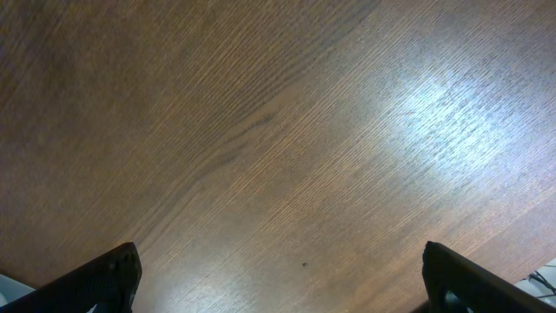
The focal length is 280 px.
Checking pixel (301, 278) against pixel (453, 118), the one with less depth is pixel (453, 118).
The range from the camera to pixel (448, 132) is 27.1 centimetres.
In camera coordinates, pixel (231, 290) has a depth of 32.5 centimetres.
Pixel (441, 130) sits 27.0 centimetres from the camera.
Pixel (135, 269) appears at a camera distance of 9.5 centimetres.
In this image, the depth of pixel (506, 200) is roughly 30.7 centimetres.
